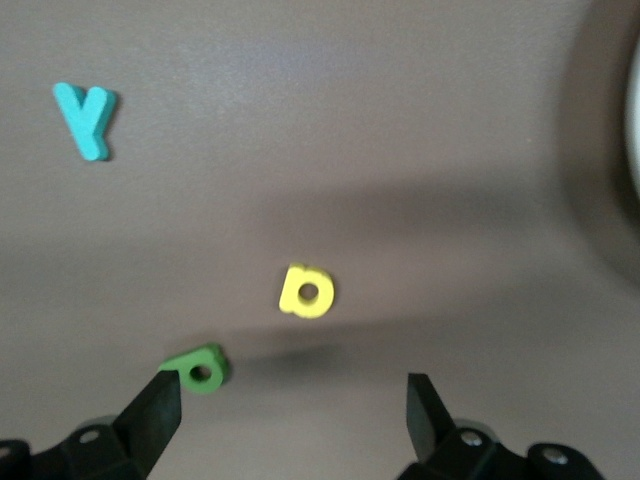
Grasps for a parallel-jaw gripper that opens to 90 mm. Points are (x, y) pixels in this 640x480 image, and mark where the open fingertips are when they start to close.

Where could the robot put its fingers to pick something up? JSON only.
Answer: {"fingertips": [[43, 110], [134, 124]]}

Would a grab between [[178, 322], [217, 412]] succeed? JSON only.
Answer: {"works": true}

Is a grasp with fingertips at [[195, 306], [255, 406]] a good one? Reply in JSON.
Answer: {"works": false, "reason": "slips"}

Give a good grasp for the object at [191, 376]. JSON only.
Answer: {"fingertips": [[179, 334], [219, 402]]}

